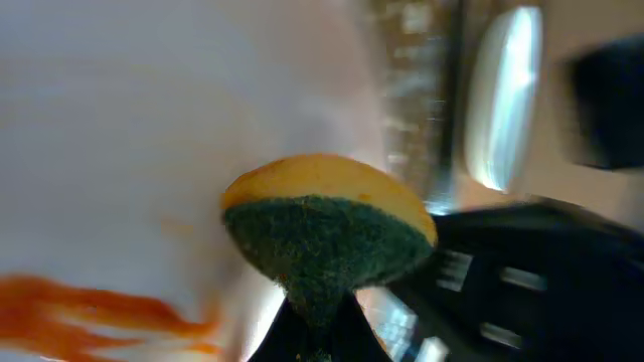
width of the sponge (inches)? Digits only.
1.6
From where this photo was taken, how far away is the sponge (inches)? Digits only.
2.8
